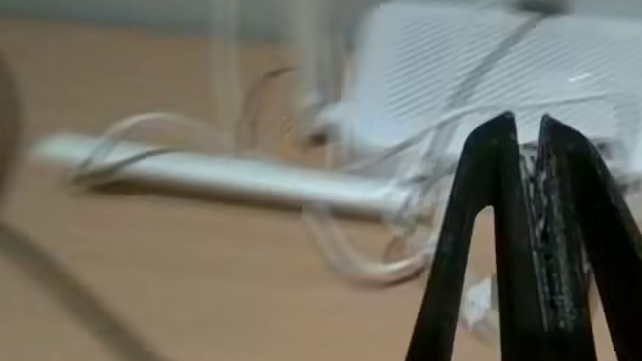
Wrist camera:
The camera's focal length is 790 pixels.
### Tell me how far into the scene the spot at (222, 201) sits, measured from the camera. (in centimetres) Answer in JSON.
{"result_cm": 39}

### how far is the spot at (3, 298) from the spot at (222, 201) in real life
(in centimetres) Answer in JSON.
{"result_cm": 10}

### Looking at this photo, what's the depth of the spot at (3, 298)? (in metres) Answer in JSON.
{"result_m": 0.37}

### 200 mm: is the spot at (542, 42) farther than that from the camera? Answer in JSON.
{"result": true}

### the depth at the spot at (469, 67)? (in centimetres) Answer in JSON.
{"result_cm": 40}

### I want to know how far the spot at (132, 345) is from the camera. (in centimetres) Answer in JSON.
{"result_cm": 34}

